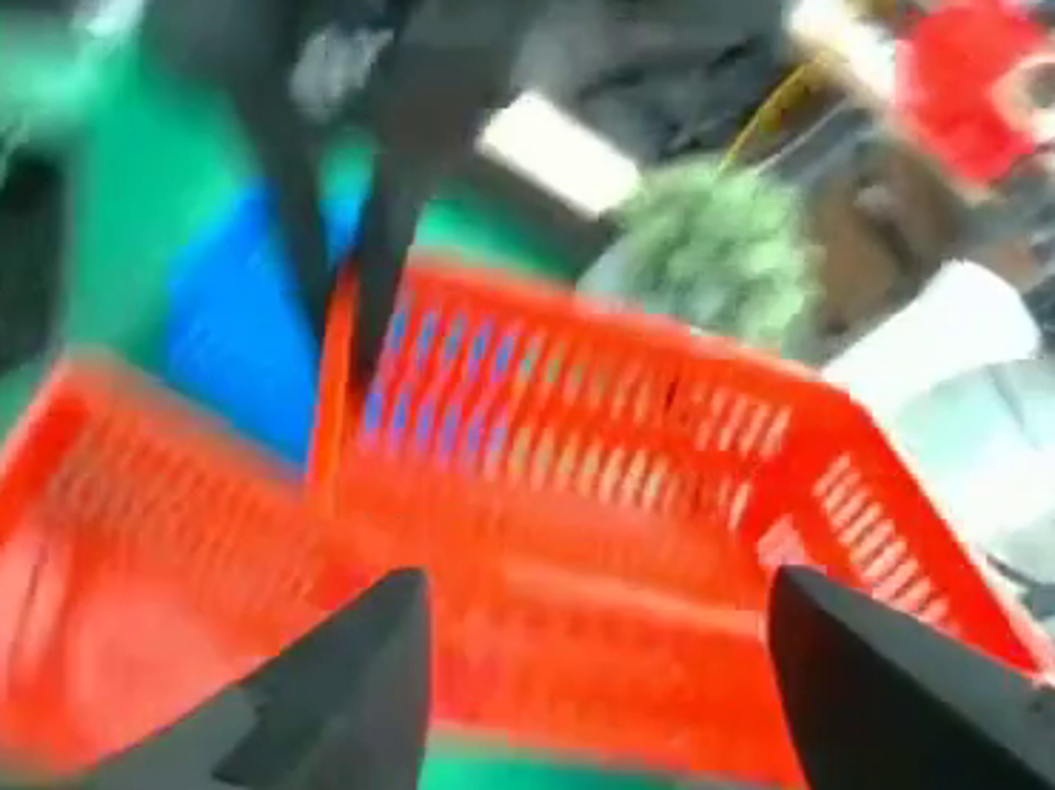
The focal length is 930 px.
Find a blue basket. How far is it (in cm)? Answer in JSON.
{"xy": [218, 357], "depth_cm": 35.5}
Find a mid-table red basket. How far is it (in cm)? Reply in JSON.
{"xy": [580, 457], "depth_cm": 29.8}
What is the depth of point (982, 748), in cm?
6.6
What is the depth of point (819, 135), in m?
3.072
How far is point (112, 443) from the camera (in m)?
0.311
